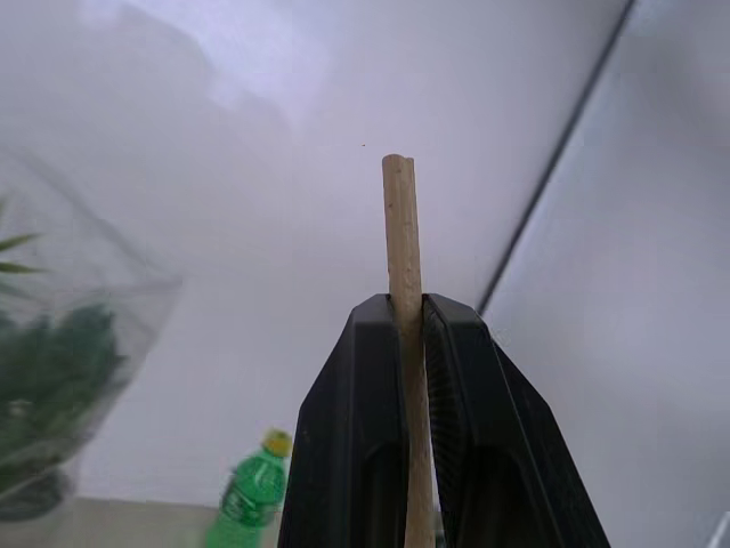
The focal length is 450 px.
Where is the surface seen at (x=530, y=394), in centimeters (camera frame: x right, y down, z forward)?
(2.5, 1.8, 6.8)

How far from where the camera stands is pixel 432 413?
0.253ft

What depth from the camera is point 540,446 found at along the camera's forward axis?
0.06m

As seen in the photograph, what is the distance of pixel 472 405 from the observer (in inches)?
2.53

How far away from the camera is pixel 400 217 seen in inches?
4.04

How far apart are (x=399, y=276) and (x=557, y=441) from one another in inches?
1.84

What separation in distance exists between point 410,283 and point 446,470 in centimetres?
4.1

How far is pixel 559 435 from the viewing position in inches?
2.51

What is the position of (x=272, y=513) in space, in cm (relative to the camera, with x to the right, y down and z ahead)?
(-9.7, 24.5, 46.1)

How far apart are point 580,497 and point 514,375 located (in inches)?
0.74

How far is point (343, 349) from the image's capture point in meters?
0.08

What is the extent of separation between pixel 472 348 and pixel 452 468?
0.02 m

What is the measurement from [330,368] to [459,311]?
0.088ft

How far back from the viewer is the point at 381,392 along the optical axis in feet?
0.22

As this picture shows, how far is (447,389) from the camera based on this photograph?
2.74 inches

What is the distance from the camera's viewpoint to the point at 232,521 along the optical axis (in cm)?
47.8

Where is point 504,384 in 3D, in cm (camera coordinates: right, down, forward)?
(2.1, 1.6, 6.8)
